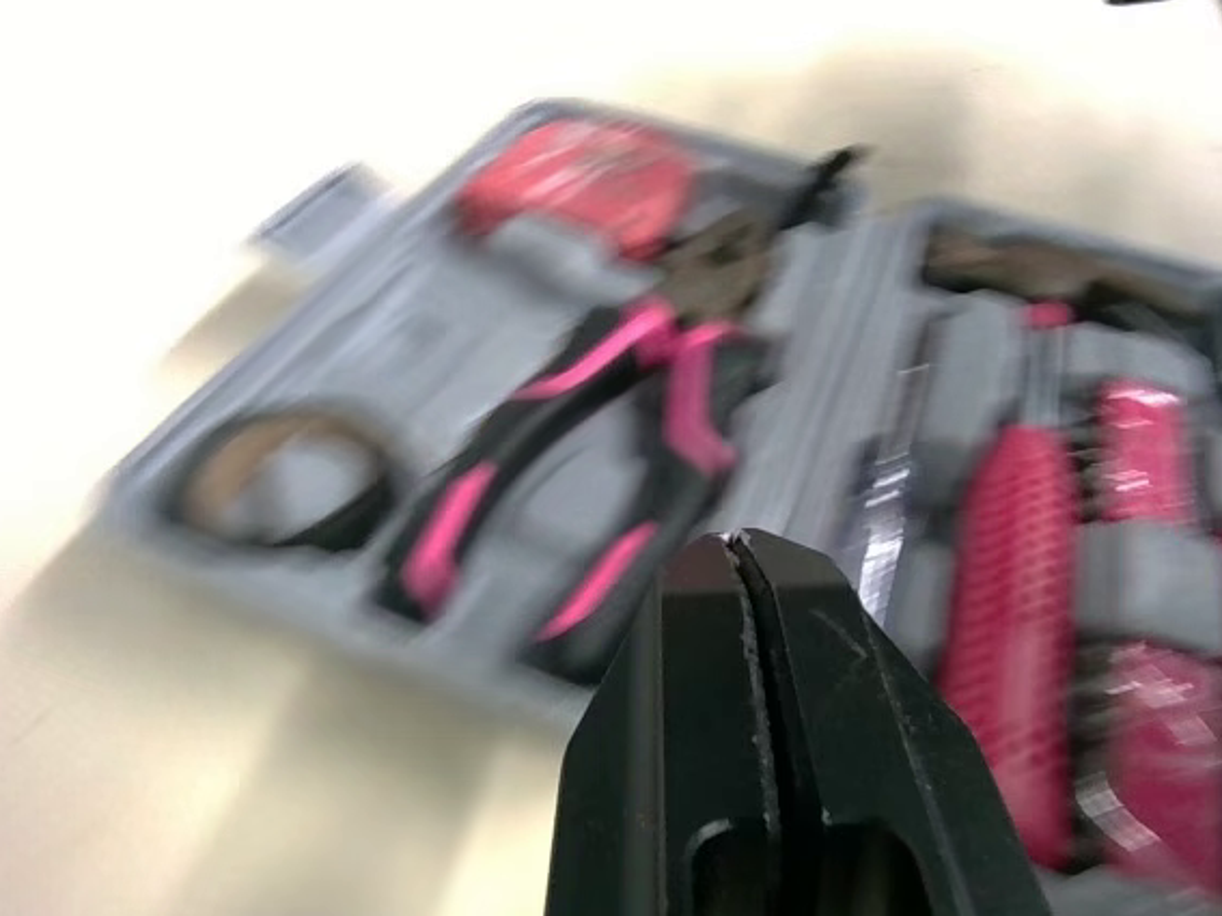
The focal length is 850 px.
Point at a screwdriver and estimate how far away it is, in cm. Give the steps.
Location: (1009, 649)
Opposite edges: (954, 583), (1071, 585)
Span in pixels = √((1071 − 954)² + (585 − 583)²) = 117 px
Real span ≈ 2.3 cm
Depth = focal length × real span ÷ span in pixels = 850 × 2.3 ÷ 117 = 16.7 cm
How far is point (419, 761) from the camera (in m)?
0.151
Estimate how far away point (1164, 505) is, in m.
0.182
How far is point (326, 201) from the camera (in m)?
0.225
